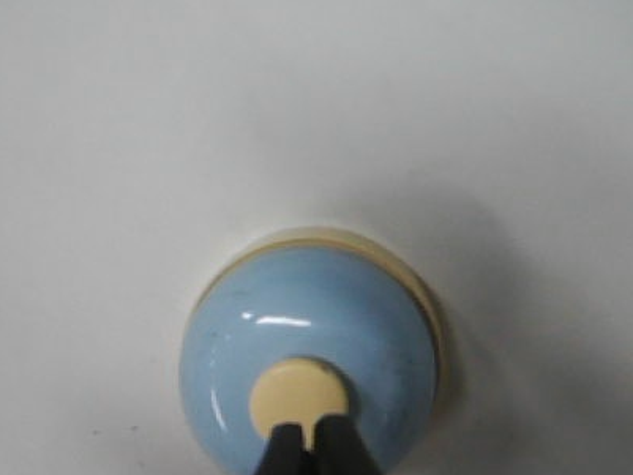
The spot at pixel x=136, y=65 sits 194 mm from the camera.
Comparing the spot at pixel x=95, y=456 with the bell seen at x=281, y=338, the object at greater depth is the spot at pixel x=95, y=456.
The camera is separated from the spot at pixel x=250, y=16 by 191 mm.
The straight-line distance between the bell seen at x=281, y=338 and the spot at pixel x=322, y=133 is 59 mm.
Looking through the camera, the spot at pixel x=606, y=458 is about 199 mm away.
